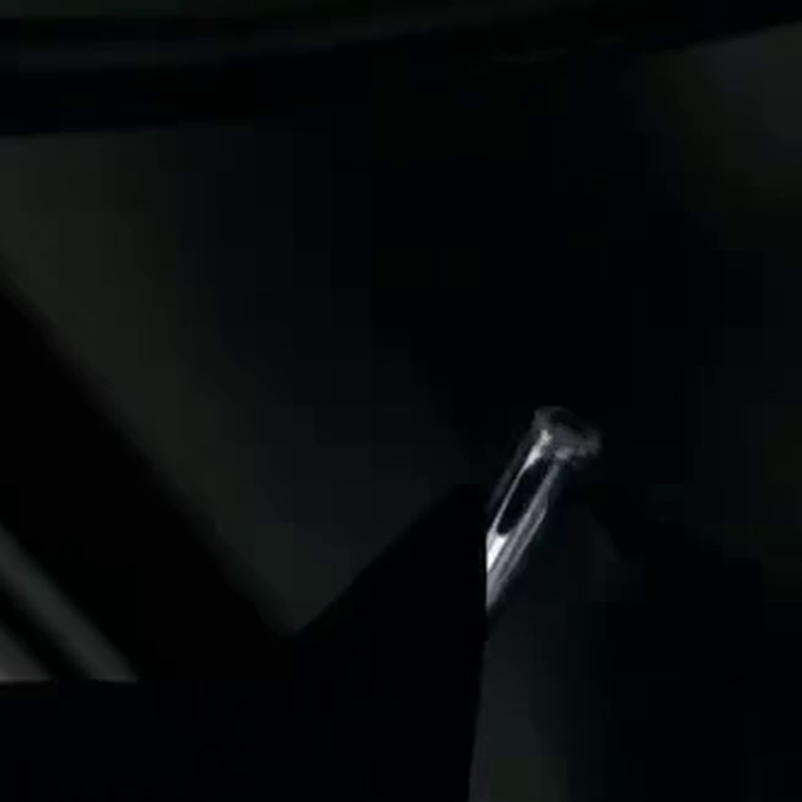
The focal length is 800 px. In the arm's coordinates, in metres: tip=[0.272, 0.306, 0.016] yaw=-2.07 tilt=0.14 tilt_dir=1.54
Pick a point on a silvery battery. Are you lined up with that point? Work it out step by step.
Silvery battery: at (529, 497)
Where the gripper would land: (531, 497)
Offset right in the image ≈ 0.000 m
Offset up in the image ≈ 0.000 m
Image right, in the arm's axes = (cos(yaw), sin(yaw)) = (cos(-2.07), sin(-2.07)) = (-0.479, -0.878)
Image up, in the arm's axes = (-sin(yaw), cos(yaw)) = (0.878, -0.479)
Move = offset right × image right + offset up × image up = 0.000 × (-0.479, -0.878) + 0.000 × (0.878, -0.479) = (0.000, 0.000) m
New position = tip + move = (0.272, 0.306) + (0.000, 0.000) = (0.272, 0.306) m
Distance to move = √(0.000² + 0.000²) = 0.000 m
Lined up (within 0.02 m)? 0.000 < 0.02, so yes
